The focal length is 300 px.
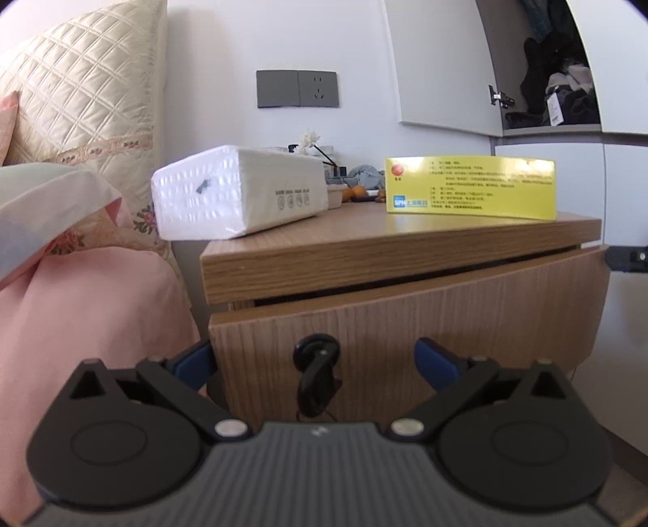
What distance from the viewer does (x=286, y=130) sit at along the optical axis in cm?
54.8

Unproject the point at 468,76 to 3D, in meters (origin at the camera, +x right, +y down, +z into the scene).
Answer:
(0.388, -0.507, 0.601)

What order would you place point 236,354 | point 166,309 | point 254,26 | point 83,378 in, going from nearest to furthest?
point 83,378
point 236,354
point 166,309
point 254,26

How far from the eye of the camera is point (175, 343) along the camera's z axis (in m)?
0.28

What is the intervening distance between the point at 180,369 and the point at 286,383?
5.3 centimetres

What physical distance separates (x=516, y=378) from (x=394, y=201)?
8.37 inches

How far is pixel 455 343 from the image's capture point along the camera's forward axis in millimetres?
153

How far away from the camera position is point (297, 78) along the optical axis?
1.714 ft

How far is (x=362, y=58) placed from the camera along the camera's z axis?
0.55 metres

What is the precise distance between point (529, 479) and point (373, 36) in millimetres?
774

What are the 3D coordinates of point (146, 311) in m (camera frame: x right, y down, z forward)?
(-0.160, 0.038, 0.239)

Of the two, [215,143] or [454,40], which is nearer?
[215,143]

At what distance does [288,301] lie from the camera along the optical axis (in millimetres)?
156

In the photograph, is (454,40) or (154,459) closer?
(154,459)

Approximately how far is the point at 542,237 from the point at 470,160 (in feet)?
0.29

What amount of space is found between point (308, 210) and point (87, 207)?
0.21 m

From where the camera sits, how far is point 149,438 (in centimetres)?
4.9

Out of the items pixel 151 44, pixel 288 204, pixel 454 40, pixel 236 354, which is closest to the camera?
pixel 236 354

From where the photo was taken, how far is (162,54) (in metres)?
0.38

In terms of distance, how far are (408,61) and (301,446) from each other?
2.463ft

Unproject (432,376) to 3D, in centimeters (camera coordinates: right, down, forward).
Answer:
(4.7, 4.5, 11.5)

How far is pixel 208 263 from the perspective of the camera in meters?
0.14
